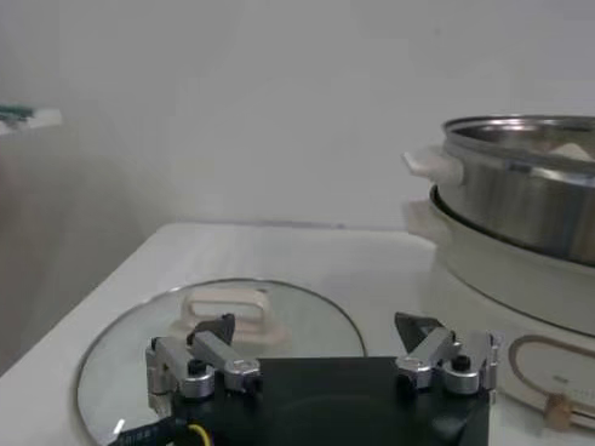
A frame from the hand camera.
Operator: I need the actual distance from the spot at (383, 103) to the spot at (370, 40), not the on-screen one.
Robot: Approximately 9.7 centimeters.
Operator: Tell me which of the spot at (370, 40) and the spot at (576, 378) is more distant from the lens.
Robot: the spot at (370, 40)
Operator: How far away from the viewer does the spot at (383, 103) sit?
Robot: Approximately 65.1 centimeters.
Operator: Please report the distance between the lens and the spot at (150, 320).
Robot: 45.8 centimeters from the camera.
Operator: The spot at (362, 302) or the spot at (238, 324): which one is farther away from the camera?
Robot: The spot at (362, 302).
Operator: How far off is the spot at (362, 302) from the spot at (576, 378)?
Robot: About 23.8 centimeters, straight-line.
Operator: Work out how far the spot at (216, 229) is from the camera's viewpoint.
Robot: The camera is 72.1 centimeters from the spot at (216, 229).
